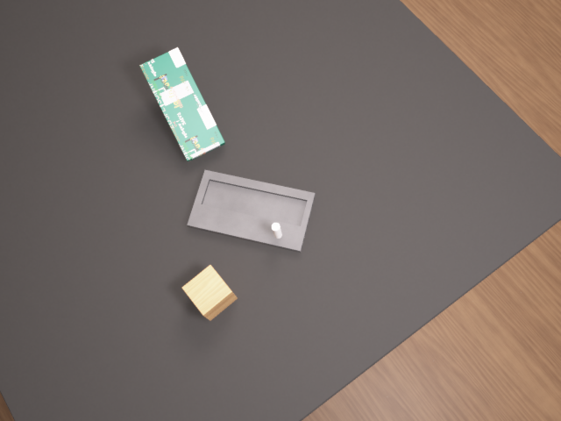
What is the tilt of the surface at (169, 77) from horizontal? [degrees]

about 21 deg

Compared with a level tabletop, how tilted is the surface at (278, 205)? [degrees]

about 0 deg

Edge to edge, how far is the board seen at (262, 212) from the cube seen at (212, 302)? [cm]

about 6 cm

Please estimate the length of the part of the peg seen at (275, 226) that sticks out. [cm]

about 4 cm

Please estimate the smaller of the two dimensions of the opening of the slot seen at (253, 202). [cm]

about 5 cm

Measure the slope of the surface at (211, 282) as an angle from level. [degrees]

about 0 deg

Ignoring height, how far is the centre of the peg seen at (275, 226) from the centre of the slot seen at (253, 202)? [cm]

about 7 cm

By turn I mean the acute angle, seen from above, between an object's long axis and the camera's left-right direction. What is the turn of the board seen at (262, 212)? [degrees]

about 15 deg

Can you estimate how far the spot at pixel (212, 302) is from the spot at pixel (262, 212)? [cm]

about 18 cm

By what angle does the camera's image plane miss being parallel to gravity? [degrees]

about 70 deg

